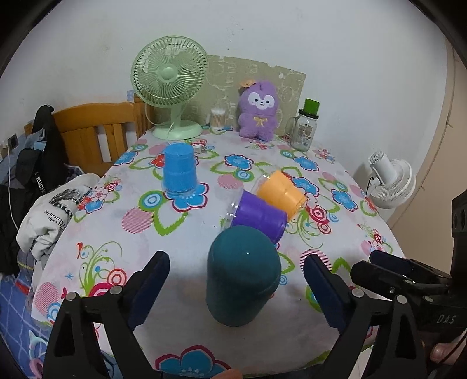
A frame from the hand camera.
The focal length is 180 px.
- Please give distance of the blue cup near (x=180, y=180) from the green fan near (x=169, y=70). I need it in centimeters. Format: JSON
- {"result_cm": 30.4}
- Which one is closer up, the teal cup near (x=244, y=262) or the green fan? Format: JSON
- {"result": "teal cup"}
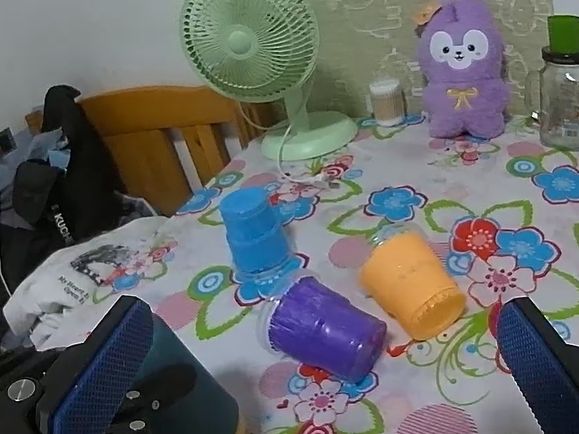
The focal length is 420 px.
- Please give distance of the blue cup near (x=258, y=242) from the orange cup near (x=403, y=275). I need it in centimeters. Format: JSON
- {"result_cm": 16.8}
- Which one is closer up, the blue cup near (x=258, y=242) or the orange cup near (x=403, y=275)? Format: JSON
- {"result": "orange cup"}
